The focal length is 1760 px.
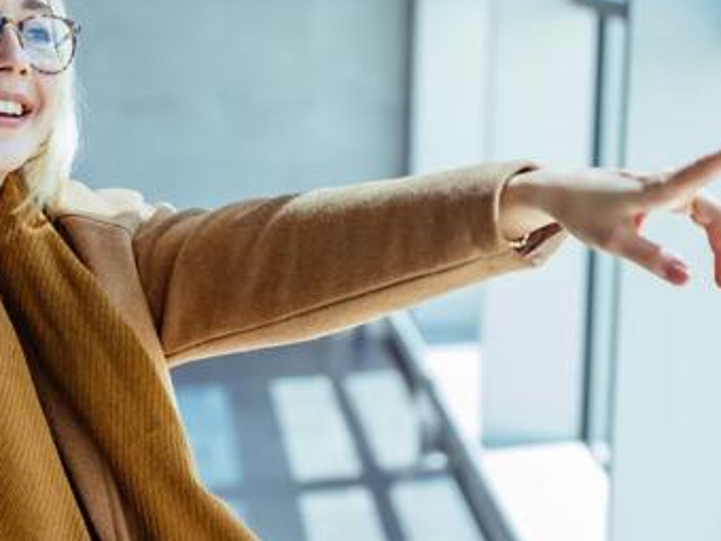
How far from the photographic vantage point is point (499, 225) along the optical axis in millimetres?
1637

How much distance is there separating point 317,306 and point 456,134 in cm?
436

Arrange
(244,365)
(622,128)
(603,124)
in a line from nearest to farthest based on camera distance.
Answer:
1. (622,128)
2. (603,124)
3. (244,365)

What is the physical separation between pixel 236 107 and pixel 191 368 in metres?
1.02

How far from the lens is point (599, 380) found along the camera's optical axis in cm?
465

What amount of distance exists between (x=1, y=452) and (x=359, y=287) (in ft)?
1.24

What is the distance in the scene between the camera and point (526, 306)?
4680mm

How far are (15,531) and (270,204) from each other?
1.39 ft

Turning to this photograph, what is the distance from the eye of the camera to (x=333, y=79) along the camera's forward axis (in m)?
6.17

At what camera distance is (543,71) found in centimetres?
461

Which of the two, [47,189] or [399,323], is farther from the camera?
[399,323]

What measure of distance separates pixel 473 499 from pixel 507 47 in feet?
3.76

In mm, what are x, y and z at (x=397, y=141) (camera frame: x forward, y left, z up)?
(6292, -127, 457)

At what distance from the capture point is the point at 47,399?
176 cm

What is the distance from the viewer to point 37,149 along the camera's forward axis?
1.78m

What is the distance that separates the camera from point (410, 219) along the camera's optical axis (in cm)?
168

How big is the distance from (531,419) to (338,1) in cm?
197

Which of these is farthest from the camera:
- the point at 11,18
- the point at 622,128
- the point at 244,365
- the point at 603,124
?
the point at 244,365

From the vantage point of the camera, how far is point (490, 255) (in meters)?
1.66

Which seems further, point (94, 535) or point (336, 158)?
point (336, 158)

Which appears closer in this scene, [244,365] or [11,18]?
[11,18]

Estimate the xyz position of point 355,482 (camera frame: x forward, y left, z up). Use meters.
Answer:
(4.60, 0.02, -0.54)

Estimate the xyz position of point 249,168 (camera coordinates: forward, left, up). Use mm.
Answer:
(6170, 386, 354)
